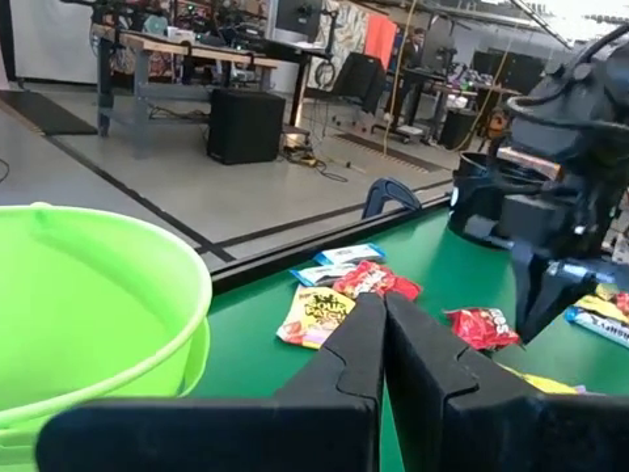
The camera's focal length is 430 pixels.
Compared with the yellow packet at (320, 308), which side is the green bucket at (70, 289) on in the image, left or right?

left

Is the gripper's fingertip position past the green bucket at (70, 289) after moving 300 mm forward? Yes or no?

yes

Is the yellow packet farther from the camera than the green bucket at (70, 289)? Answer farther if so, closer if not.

farther

